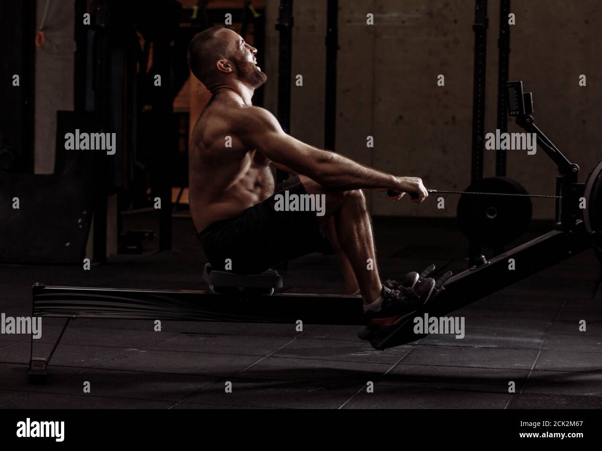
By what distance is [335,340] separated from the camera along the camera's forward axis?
447cm

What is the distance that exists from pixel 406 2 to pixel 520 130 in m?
2.40

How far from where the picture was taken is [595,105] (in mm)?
11685

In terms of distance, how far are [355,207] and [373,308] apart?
41cm

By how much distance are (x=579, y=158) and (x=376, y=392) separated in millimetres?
9235

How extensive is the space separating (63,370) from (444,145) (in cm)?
915

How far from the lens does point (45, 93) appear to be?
7.79 metres

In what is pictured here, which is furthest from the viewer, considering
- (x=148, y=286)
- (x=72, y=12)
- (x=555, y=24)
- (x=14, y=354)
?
(x=555, y=24)

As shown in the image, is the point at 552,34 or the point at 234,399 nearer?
the point at 234,399

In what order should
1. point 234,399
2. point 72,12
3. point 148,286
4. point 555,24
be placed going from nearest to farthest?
1. point 234,399
2. point 148,286
3. point 72,12
4. point 555,24

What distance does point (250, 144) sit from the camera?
343cm

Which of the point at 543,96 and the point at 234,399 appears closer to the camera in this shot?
the point at 234,399

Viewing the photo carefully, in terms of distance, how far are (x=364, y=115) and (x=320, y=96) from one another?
69 centimetres

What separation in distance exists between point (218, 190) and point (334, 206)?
19.4 inches

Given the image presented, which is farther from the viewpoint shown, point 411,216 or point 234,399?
point 411,216

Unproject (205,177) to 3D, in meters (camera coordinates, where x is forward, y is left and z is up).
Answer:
(3.53, 0.39, 0.20)

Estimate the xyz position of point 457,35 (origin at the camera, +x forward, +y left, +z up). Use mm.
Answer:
(12050, -2172, 2633)

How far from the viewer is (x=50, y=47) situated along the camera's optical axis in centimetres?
768

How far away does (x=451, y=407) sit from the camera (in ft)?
10.2

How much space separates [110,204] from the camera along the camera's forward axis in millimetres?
7888

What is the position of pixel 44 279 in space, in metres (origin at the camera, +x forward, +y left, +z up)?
(6.54, 1.93, -0.40)

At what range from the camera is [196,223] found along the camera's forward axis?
3675 mm

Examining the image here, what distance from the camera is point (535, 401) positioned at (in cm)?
318
